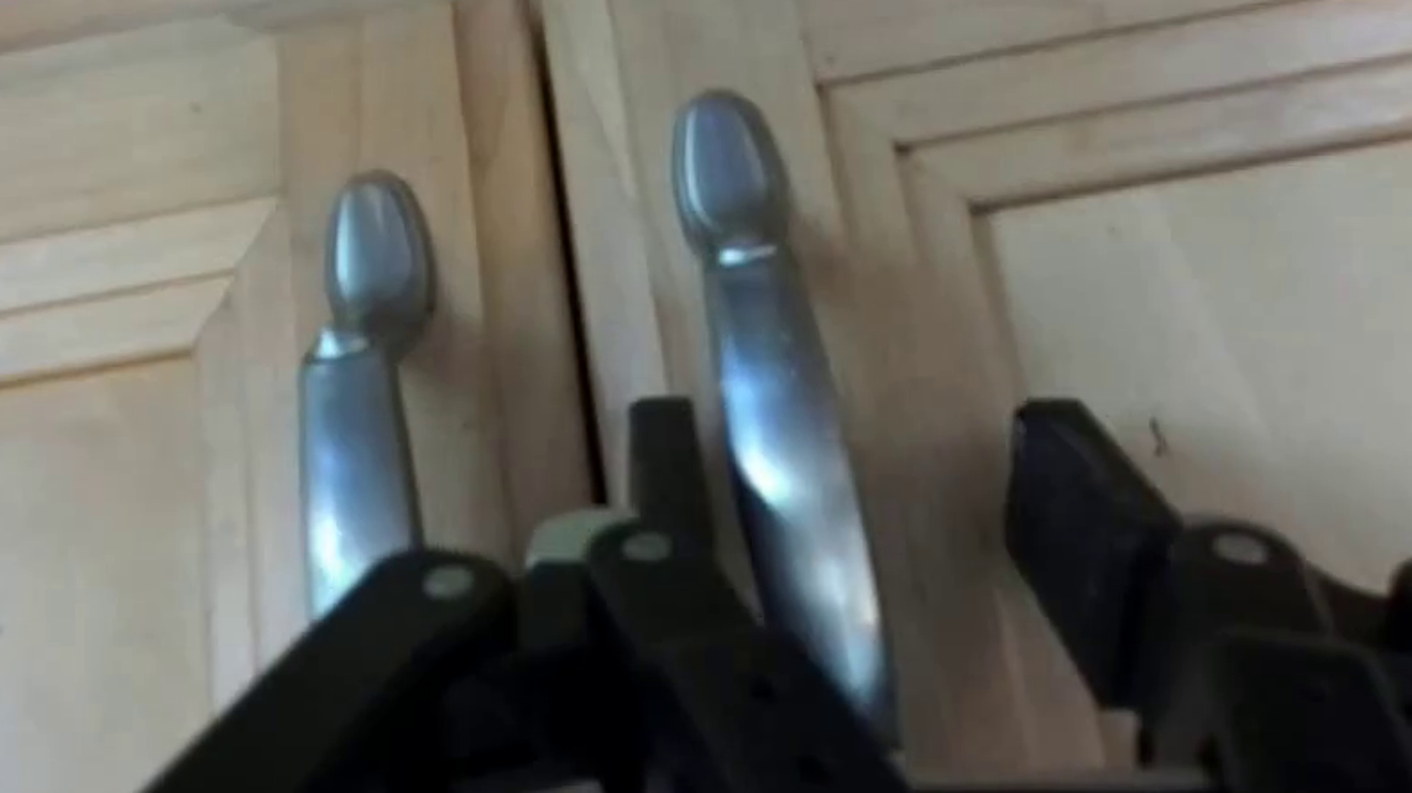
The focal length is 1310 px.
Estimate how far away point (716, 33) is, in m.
0.193
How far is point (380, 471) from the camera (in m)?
0.155
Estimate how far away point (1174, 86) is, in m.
0.185
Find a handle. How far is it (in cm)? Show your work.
Position in the image: (774, 376)
Edge pixels: (725, 433), (837, 410)
Size in the image = √((837 - 725)² + (433 - 410)²) = 114 px
Real size ≈ 1.4 cm
Depth = focal length · real size / size in the image = 1310 · 1.4 / 114 = 16.1 cm
